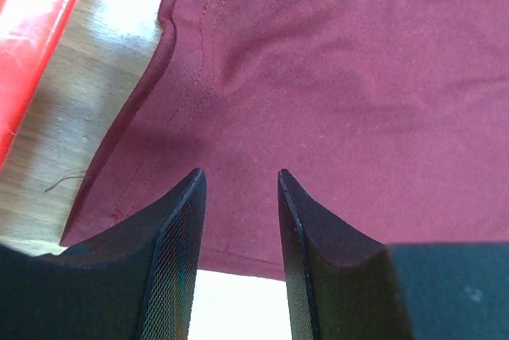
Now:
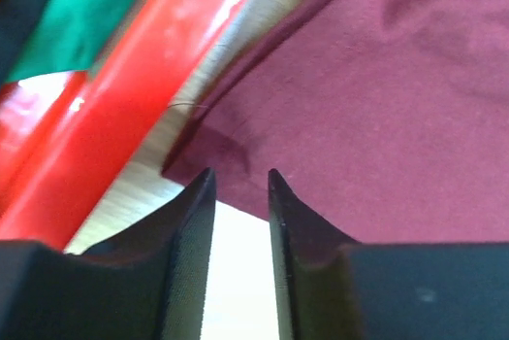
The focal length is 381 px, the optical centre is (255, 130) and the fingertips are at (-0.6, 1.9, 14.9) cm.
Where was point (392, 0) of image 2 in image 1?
[231, 54]
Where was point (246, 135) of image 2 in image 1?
[134, 196]
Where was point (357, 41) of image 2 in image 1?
[200, 99]
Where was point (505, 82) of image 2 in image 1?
[361, 95]
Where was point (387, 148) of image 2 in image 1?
[271, 175]
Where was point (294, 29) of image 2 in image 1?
[142, 100]
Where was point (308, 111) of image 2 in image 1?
[184, 164]
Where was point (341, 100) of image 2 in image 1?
[214, 145]
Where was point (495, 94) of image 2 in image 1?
[356, 107]
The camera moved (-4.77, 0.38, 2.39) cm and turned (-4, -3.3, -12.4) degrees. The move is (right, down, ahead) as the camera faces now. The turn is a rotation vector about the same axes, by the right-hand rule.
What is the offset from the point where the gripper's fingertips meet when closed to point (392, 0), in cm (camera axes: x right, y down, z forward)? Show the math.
Same point in image 1: (231, 54)
Lens distortion: small
Corrected for the turn = (231, 54) rotated by (4, 3.3, 12.4) degrees = (273, 25)
Disparity in x = 273 − 392 = -119 px
Pixels from centre = 273 − 255 = 18 px
Depth = (focal length × move right − pixels from centre × move ahead) / disparity = (381 × (-4.77) − 18 × 2.39) / (-119) = (-1817.37 − 43.02) / (-119) = -1860.39 / (-119) = 15.6 cm
Right of the camera = (x − centre x) × depth / focal length = (392 − 255) × 15.6 / 381 = 5.6 cm
Down from the camera = (y − centre y) × depth / focal length = (0 − 130) × 15.6 / 381 = -5.3 cm
Offset = (right, down, depth) − fingertips = (5.6, -5.3, 15.6) − (-0.6, 1.9, 14.9) = (6.2, -7.2, 0.7) cm
Between the fingers? no
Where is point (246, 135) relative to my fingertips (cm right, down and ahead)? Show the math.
Same point in image 1: (134, 196)
Lens distortion: small
Corrected for the turn = (134, 196) rotated by (4, 3.3, 12.4) degrees = (150, 144)
Disparity in x = 150 − 246 = -96 px
Pixels from centre = 150 − 255 = -105 px
Depth = (focal length × move right − pixels from centre × move ahead) / disparity = (381 × (-4.77) − (-105) × 2.39) / (-96) = (-1817.37 − (-250.95)) / (-96) = -1566.42 / (-96) = 16.3 cm
Right of the camera = (x − centre x) × depth / focal length = (246 − 255) × 16.3 / 381 = -0.4 cm
Down from the camera = (y − centre y) × depth / focal length = (135 − 130) × 16.3 / 381 = 0.2 cm
Offset = (right, down, depth) − fingertips = (-0.4, 0.2, 16.3) − (-0.6, 1.9, 14.9) = (0.2, -1.7, 1.4) cm
Between the fingers? no
